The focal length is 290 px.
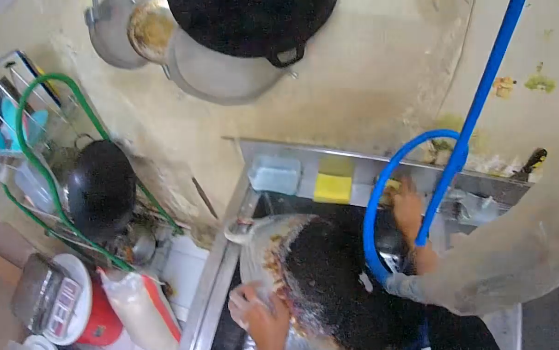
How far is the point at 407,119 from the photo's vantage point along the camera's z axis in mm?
614

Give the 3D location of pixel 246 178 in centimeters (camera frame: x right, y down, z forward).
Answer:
(-9.8, 0.9, 83.1)

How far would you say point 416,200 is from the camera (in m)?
0.635

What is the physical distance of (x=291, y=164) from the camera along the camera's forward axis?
2.746 feet

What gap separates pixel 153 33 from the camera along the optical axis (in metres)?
0.461

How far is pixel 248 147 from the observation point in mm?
854

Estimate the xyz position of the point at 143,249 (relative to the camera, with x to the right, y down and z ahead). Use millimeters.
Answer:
(-720, 381, 1338)

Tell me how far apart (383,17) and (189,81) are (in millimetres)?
404

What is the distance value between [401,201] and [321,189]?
24.0 centimetres

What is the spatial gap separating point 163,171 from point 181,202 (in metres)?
0.282

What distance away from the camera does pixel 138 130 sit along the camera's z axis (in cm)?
91.8

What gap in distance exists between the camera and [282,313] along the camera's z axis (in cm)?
46.7

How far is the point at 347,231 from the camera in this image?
2.153 feet

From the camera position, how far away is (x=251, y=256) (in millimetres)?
616

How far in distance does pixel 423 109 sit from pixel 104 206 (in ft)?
3.835

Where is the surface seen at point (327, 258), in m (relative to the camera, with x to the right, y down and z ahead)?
(0.101, 0.178, 0.587)
